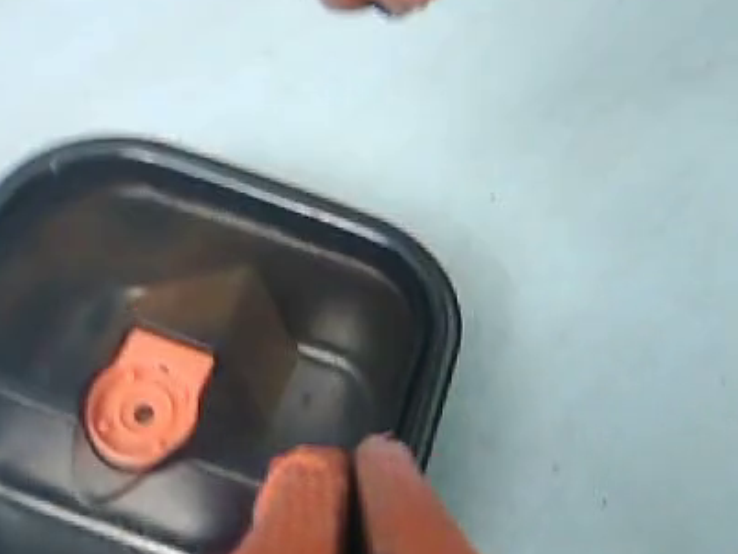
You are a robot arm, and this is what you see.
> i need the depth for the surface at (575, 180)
43.1 cm
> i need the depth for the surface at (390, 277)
28.8 cm
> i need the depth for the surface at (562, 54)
49.5 cm
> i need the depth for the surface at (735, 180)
43.9 cm
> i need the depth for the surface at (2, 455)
27.7 cm
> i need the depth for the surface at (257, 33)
47.5 cm
